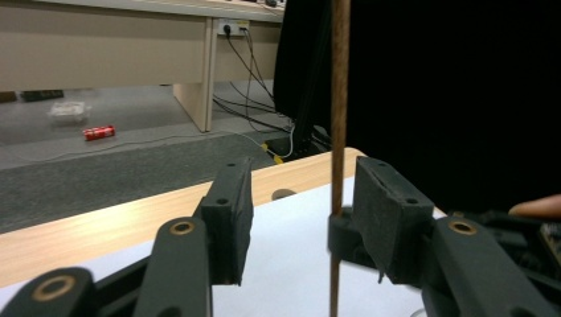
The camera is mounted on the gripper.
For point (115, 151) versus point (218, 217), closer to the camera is point (218, 217).
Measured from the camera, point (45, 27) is 109.7 centimeters away.
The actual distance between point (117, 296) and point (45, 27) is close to 145.4 centimeters.
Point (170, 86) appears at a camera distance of 225.9 centimeters.
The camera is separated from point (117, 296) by 6.2 centimeters.
